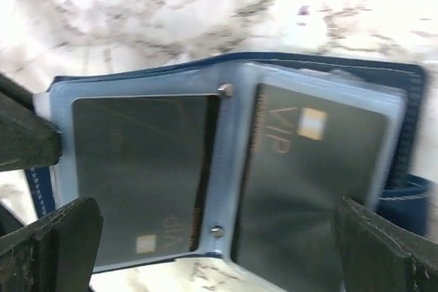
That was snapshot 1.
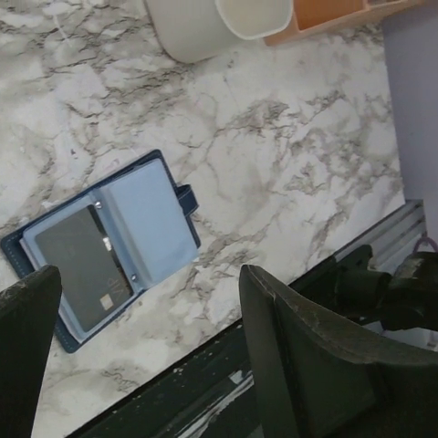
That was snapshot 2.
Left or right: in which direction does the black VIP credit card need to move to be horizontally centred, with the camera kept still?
right
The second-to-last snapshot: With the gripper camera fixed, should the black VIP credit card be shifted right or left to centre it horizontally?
right
